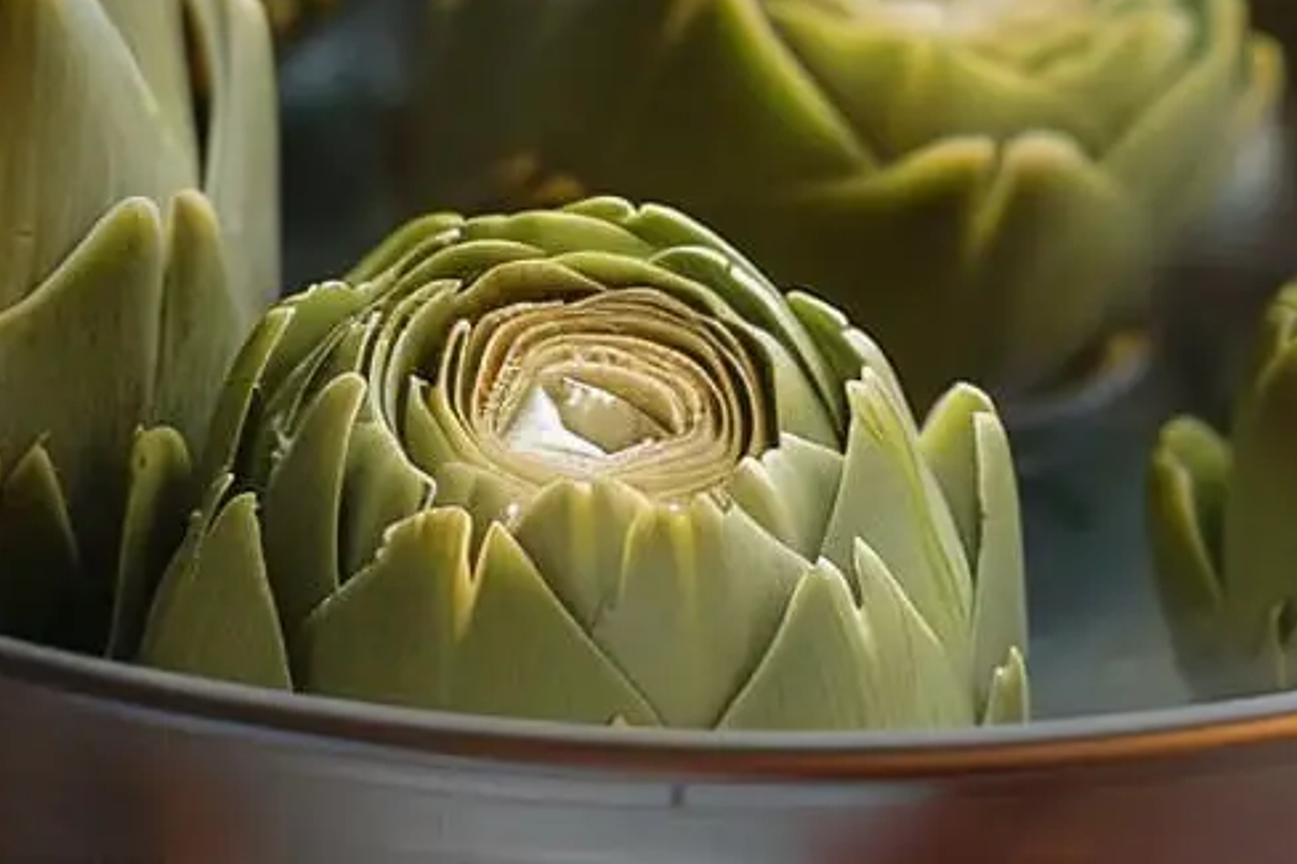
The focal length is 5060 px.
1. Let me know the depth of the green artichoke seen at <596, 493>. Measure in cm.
It's 53.1 centimeters away.
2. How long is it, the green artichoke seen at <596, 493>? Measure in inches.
Around 3.4 inches, longest side.
